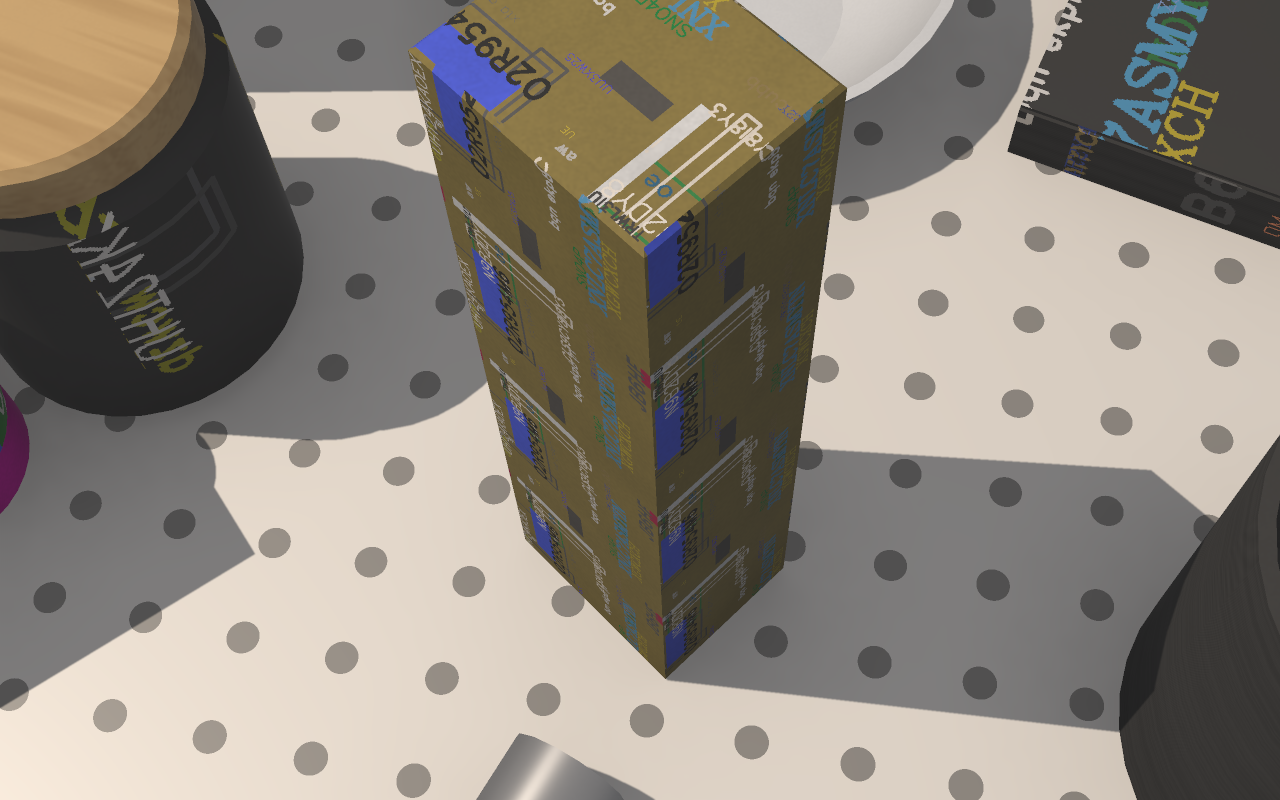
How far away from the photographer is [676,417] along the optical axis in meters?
0.263

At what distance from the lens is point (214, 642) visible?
382 millimetres

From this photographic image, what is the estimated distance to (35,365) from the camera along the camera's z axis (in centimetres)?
38.3

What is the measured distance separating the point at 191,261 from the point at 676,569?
12.5 centimetres

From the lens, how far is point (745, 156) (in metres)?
0.219

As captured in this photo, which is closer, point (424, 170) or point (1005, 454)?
point (1005, 454)

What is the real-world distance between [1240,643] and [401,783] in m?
0.177

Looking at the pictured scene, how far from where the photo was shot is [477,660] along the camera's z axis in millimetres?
378

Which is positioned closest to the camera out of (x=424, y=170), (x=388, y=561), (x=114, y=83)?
(x=114, y=83)

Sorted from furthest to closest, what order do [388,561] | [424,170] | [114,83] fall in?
[424,170] → [388,561] → [114,83]

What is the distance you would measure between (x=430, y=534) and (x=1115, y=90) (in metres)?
0.199

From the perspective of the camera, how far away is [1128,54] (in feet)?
1.389

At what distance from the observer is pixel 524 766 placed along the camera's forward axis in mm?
342

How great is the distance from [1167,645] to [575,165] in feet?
0.579

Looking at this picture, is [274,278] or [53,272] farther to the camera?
[274,278]

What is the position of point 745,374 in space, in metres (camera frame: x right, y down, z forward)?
(0.017, -0.004, 0.273)

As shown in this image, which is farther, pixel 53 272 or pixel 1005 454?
pixel 1005 454

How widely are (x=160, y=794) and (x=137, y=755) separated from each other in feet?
0.035

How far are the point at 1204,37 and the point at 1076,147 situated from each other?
44 mm

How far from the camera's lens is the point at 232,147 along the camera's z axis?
0.356 meters

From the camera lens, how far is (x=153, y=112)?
0.327 metres

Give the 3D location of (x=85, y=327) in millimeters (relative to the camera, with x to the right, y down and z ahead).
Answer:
(-118, -15, 362)

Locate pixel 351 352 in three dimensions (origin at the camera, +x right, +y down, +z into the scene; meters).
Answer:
(-0.070, -0.012, 0.414)
